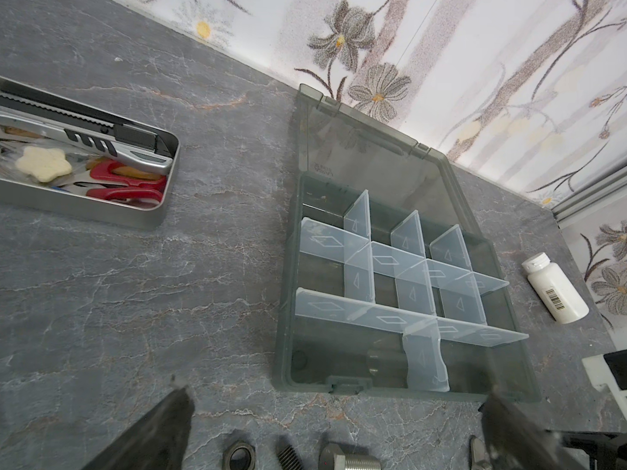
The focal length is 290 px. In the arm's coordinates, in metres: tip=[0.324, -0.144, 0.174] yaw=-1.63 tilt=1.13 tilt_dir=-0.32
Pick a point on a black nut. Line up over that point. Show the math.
Black nut: pixel (240, 457)
Spot straight below the gripper: (224, 427)
Gap right in the picture ≈ 0.014 m
Gap up in the picture ≈ -0.017 m
Picture right, in the arm's axes = (cos(yaw), sin(yaw)) = (cos(-1.63), sin(-1.63)) = (-0.059, -0.998)
Picture up, in the arm's axes = (-sin(yaw), cos(yaw)) = (0.998, -0.059)
Move = gap right × picture right + gap up × picture up = 0.014 × (-0.059, -0.998) + (-0.017) × (0.998, -0.059) = (-0.018, -0.013) m
New position = tip + move = (0.324, -0.144) + (-0.018, -0.013) = (0.306, -0.157) m
Length of the move = √((-0.018)² + (-0.013)²) = 0.022 m
Already lined up (within 0.02 m)? 0.022 ≥ 0.02, so no
